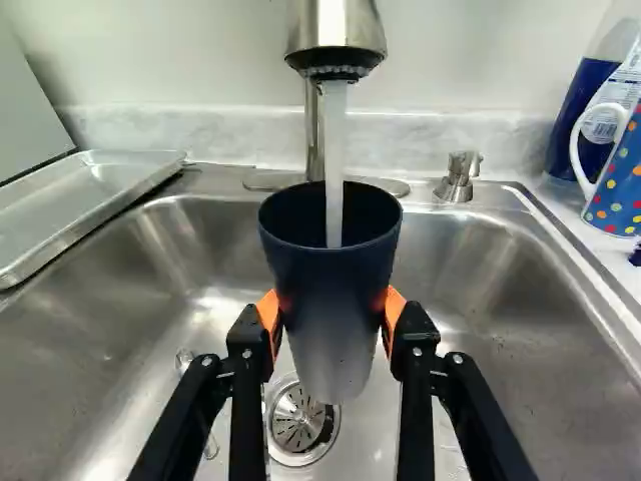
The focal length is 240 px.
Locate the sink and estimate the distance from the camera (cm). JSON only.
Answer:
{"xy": [480, 291], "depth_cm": 34.9}

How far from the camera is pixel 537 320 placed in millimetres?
266

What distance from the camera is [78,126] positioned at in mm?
450

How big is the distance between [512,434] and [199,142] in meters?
0.538

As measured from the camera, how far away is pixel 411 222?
0.340m

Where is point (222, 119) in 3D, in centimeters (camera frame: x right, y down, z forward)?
(-18.5, -22.5, 41.3)

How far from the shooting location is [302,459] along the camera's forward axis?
0.975ft

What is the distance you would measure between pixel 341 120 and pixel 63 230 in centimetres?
32.8

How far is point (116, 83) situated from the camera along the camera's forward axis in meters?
0.421

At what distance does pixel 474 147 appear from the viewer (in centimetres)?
38.4

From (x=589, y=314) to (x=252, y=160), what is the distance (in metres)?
0.495

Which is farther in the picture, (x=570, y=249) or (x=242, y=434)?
(x=570, y=249)

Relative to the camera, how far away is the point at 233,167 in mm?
440

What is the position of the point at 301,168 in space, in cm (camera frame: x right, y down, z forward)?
(-5.1, -14.8, 43.9)

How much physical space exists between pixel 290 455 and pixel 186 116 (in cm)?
54.6

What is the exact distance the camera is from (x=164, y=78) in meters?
0.407

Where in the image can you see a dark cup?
(335, 291)

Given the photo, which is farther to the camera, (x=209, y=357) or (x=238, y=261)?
(x=238, y=261)
